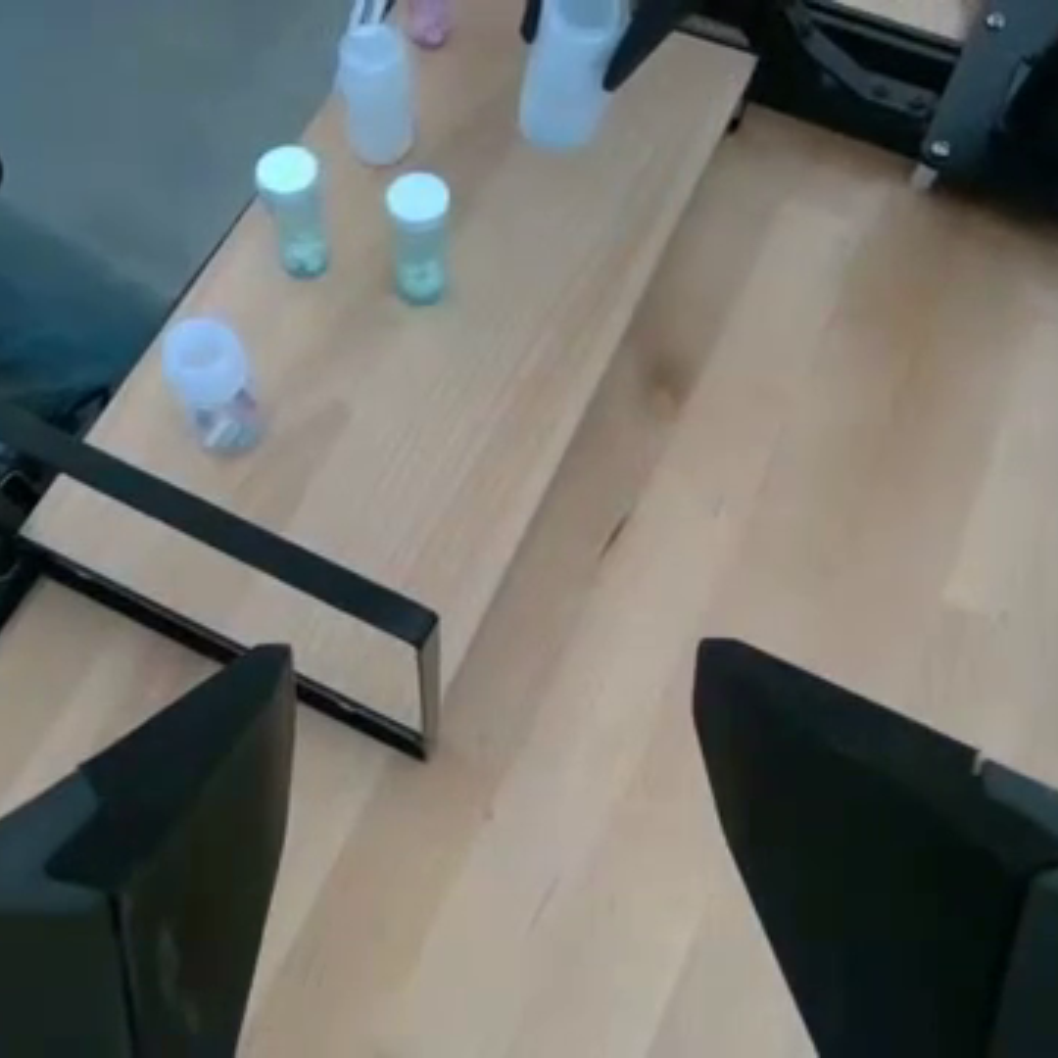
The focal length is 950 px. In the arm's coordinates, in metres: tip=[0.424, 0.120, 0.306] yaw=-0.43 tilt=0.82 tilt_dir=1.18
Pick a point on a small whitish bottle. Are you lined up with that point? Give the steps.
Small whitish bottle: at (201, 351)
Spot straight below the gripper: (487, 906)
Offset right in the image ≈ -0.108 m
Offset up in the image ≈ 0.193 m
Image right, in the arm's axes = (cos(yaw), sin(yaw)) = (cos(-0.43), sin(-0.43)) = (0.909, -0.417)
Image up, in the arm's axes = (-sin(yaw), cos(yaw)) = (0.417, 0.909)
Move = offset right × image right + offset up × image up = -0.108 × (0.909, -0.417) + 0.193 × (0.417, 0.909) = (-0.018, 0.220) m
New position = tip + move = (0.424, 0.120) + (-0.018, 0.220) = (0.406, 0.340) m
Distance to move = √((-0.018)² + 0.220²) = 0.221 m
Lined up (within 0.02 m)? 0.221 ≥ 0.02, so no
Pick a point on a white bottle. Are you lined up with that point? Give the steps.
White bottle: at (371, 57)
Spot straight below the gripper: (487, 906)
Offset right in the image ≈ -0.045 m
Offset up in the image ≈ 0.355 m
Image right, in the arm's axes = (cos(yaw), sin(yaw)) = (cos(-0.43), sin(-0.43)) = (0.909, -0.417)
Image up, in the arm's axes = (-sin(yaw), cos(yaw)) = (0.417, 0.909)
Move = offset right × image right + offset up × image up = -0.045 × (0.909, -0.417) + 0.355 × (0.417, 0.909) = (0.107, 0.341) m
New position = tip + move = (0.424, 0.120) + (0.107, 0.341) = (0.531, 0.461) m
Distance to move = √(0.107² + 0.341²) = 0.357 m
Lined up (within 0.02 m)? 0.357 ≥ 0.02, so no
